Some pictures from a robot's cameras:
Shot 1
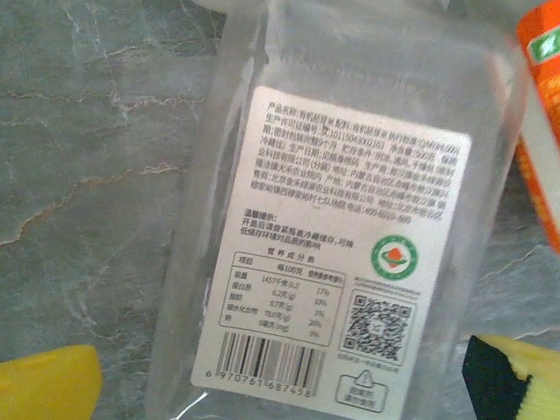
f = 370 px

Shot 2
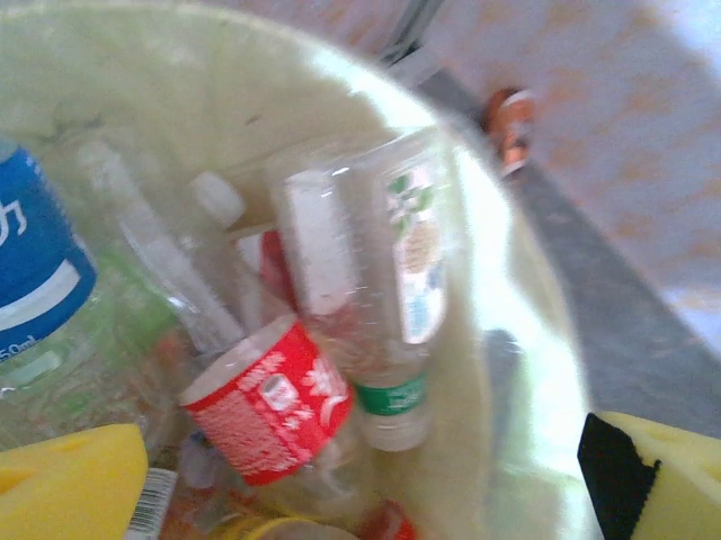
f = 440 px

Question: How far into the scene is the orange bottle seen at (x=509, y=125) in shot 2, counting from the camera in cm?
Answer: Approximately 57.9 cm

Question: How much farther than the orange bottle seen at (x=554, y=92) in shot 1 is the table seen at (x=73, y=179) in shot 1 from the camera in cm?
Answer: Approximately 4.2 cm

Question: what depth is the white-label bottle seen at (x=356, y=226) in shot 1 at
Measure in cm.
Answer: Approximately 12.4 cm

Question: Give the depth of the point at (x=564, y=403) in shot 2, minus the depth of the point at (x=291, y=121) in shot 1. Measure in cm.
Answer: 5.6 cm

